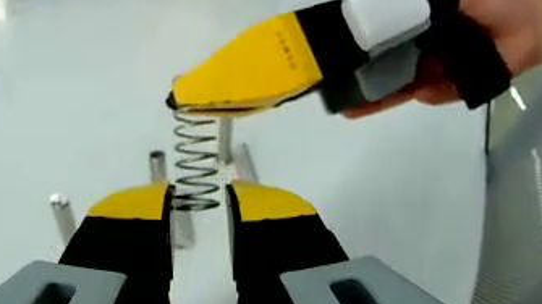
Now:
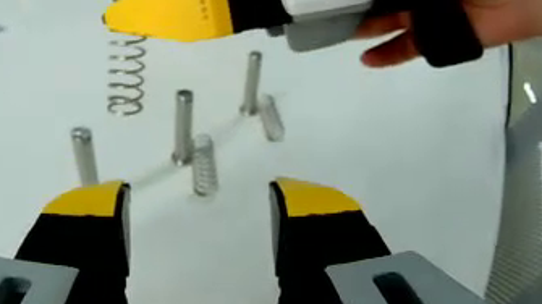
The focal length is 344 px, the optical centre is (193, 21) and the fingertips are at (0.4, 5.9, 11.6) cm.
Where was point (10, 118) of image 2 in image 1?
out of view
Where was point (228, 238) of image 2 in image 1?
[206, 287]
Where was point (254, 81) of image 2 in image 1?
[228, 132]
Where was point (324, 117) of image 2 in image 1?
[298, 165]
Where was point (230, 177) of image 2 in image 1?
[206, 229]
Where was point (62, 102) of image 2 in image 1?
[43, 161]
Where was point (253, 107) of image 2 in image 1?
[228, 157]
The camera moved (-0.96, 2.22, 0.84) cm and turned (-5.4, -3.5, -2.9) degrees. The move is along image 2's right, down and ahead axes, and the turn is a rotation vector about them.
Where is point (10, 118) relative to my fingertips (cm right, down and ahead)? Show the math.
Same point in image 1: out of view, so can't triangulate
Estimated depth: about 26.4 cm
Right of the camera: about -16.1 cm
Down from the camera: about 8.5 cm
From the fingertips = (right, down, depth) - fingertips = (-16.1, 8.5, 26.4) - (0.4, 5.9, 11.6) = (-16.5, 2.6, 14.8) cm
Would the fingertips close on that exact spot? no
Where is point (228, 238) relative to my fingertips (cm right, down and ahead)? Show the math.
Same point in image 1: (206, 287)
Lens distortion: too large to triangulate
Estimated depth: about 17.2 cm
Right of the camera: about 2.1 cm
Down from the camera: about 12.7 cm
From the fingertips = (right, down, depth) - fingertips = (2.1, 12.7, 17.2) - (0.4, 5.9, 11.6) = (1.7, 6.8, 5.6) cm
Would the fingertips close on that exact spot? no
